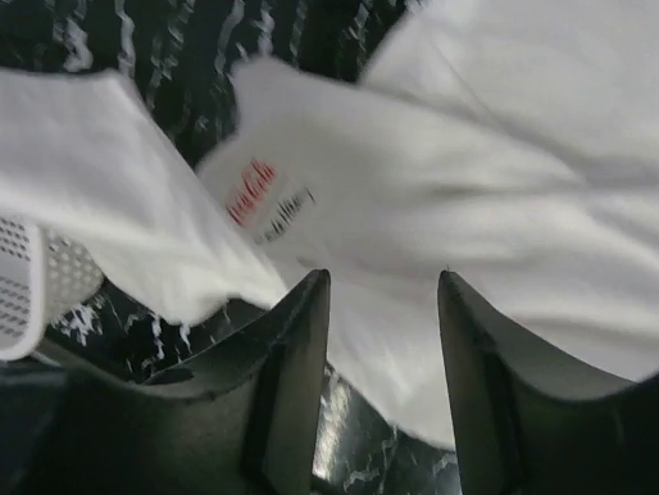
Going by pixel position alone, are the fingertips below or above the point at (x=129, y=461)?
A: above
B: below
A
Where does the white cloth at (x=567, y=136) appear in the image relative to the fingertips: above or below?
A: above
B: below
A
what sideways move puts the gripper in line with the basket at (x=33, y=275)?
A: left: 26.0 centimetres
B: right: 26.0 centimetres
A
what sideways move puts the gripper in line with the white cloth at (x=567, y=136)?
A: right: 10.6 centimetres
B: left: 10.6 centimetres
A
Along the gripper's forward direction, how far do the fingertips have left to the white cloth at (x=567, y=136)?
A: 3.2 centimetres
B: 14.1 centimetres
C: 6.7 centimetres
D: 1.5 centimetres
B
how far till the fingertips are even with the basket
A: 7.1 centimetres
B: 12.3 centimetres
B
